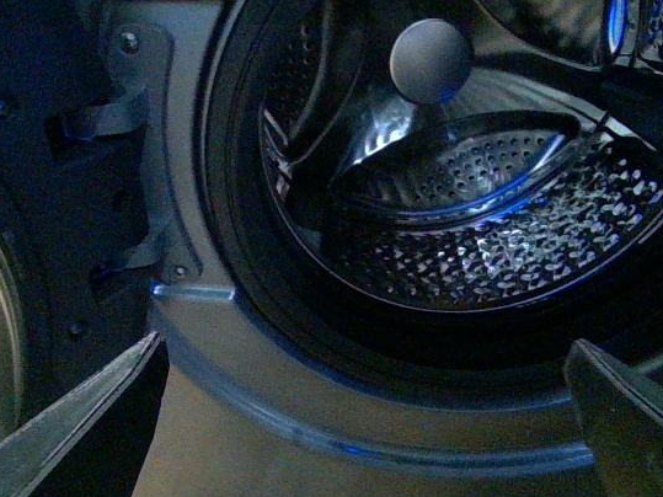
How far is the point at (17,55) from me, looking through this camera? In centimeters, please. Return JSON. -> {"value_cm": 20.1}
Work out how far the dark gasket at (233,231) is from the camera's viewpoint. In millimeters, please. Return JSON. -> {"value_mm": 323}
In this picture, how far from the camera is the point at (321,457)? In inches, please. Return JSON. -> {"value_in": 16.5}
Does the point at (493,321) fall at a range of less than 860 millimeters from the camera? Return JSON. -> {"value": true}
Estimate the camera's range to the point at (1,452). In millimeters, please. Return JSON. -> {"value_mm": 64}
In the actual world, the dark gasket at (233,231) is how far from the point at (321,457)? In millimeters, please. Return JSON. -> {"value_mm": 221}
